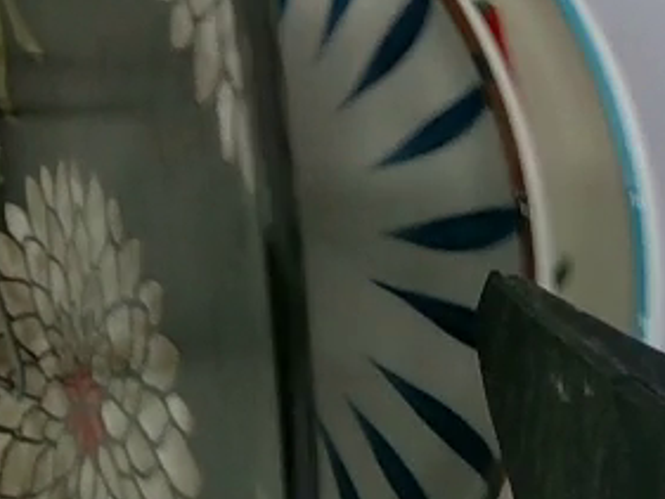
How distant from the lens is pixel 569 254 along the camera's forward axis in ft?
0.606

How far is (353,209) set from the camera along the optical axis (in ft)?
0.727

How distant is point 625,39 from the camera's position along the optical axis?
1.153 feet

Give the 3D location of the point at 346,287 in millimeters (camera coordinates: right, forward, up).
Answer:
(3, 228, -9)

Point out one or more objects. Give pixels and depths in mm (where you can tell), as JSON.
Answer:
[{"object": "black floral plate", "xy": [95, 379]}, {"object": "blue-rimmed white plate", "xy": [580, 143], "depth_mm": 182}, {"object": "white dark-striped plate", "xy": [403, 214], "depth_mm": 211}]

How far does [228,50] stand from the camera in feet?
0.471

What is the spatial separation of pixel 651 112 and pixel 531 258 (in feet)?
0.606

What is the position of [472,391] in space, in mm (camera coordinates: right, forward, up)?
(29, 205, -29)

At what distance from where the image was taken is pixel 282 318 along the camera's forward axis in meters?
0.149

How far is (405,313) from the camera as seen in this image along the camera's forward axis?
216 millimetres

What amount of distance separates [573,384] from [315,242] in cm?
12.5

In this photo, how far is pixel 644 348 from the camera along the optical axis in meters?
0.111

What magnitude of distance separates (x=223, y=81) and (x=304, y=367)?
0.156 ft

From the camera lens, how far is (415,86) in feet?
0.658
